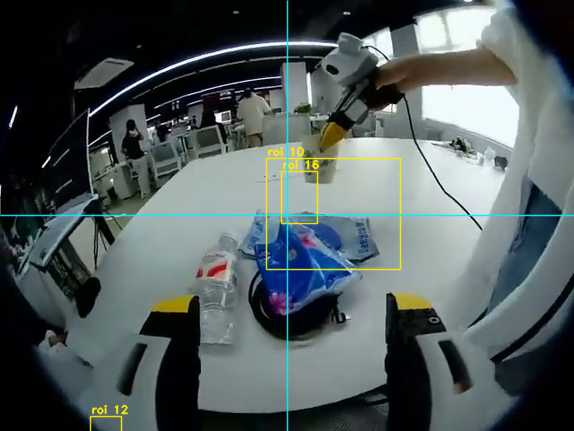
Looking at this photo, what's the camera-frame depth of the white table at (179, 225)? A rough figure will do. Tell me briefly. 16 inches.
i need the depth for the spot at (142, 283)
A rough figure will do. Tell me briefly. Depth: 10 inches.
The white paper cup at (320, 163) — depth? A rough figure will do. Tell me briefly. 12 inches.
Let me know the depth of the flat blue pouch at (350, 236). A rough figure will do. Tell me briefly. The depth is 12 inches.
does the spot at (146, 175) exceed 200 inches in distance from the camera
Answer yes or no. No
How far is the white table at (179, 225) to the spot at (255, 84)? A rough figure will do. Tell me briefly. Somewhere around 250 inches.
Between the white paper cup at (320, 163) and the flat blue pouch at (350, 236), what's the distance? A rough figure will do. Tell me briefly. It comes to 5 inches.
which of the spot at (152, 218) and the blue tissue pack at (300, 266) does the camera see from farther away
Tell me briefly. The spot at (152, 218) is more distant.
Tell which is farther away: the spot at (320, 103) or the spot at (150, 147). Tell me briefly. That would be the spot at (320, 103).
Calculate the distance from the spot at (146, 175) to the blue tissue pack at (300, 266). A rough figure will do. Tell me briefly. I get 144 inches.
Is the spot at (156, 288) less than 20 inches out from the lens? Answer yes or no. Yes
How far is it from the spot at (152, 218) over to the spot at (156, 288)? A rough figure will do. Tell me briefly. It comes to 12 inches.
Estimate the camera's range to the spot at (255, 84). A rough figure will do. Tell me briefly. Maybe 200 inches.
